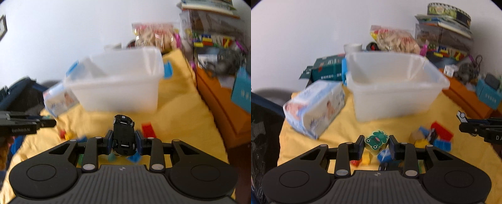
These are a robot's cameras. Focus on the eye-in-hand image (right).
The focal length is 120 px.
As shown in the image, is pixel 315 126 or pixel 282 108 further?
pixel 282 108

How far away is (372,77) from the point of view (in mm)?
402

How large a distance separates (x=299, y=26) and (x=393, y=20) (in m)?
0.555

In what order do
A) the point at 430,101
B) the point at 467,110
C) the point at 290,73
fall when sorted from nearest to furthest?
the point at 430,101 → the point at 467,110 → the point at 290,73

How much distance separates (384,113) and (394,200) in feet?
0.927

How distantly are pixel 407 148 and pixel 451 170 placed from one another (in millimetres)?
44

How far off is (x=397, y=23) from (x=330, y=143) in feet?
2.395

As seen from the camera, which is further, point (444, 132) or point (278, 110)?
point (278, 110)

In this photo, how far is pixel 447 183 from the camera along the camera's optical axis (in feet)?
0.146

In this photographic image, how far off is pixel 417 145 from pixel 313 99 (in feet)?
0.870

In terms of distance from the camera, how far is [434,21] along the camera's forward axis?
389mm

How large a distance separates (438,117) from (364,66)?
0.299 m

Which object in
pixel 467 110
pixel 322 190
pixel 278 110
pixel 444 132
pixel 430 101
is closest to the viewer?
pixel 322 190

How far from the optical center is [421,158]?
0.298 feet

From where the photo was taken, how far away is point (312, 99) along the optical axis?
0.819 ft

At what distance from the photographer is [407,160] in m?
0.073

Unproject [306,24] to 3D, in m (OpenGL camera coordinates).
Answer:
(-0.383, 0.474, -0.420)

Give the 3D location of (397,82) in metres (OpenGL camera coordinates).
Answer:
(0.083, 0.112, -0.442)

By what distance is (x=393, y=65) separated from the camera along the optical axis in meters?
0.385

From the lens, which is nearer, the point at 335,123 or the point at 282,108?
the point at 335,123

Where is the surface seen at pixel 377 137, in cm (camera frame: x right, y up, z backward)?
(0.2, -3.2, -14.3)

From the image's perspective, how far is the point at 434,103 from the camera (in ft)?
1.355

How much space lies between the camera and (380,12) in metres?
0.495
